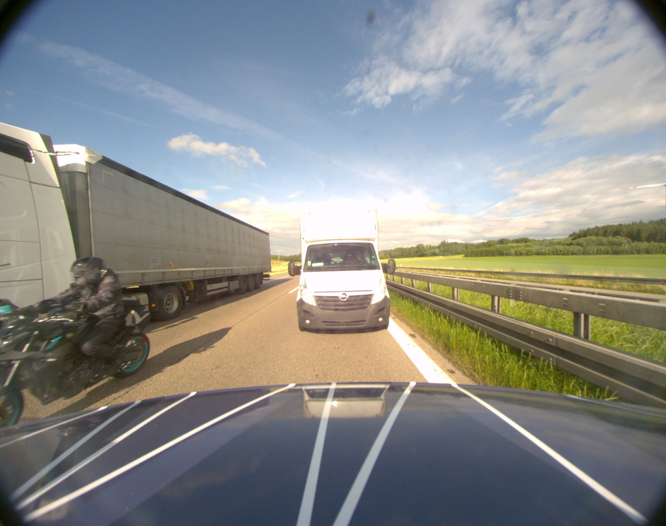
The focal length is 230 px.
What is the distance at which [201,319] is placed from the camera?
24.5ft

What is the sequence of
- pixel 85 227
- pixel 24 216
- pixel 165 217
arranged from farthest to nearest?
pixel 165 217 → pixel 85 227 → pixel 24 216

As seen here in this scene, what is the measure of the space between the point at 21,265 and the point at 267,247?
540 inches

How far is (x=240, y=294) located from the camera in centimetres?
1225

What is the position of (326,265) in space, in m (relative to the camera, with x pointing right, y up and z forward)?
(-0.22, 0.01, 6.74)

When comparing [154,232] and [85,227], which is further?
[154,232]

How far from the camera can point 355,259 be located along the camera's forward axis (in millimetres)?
6536

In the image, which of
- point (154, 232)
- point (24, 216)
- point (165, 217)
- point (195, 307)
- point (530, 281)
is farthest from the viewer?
point (530, 281)

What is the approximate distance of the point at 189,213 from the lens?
795 cm

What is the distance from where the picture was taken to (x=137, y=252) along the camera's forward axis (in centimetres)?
572

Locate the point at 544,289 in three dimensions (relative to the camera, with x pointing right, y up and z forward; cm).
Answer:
(1283, -145, 1426)

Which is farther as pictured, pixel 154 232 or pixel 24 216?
pixel 154 232

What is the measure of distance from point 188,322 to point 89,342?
480 cm

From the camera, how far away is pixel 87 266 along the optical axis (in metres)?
4.59

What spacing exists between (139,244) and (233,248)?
18.4ft

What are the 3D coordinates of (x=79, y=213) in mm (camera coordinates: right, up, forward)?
(-4926, 1012, 4520)

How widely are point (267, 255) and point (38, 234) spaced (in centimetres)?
1305

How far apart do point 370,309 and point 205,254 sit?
23.0ft

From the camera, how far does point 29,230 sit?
3.78 m

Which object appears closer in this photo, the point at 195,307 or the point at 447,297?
the point at 447,297

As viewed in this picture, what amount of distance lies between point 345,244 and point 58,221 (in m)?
5.45

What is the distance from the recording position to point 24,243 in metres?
3.70

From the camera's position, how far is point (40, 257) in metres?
3.91
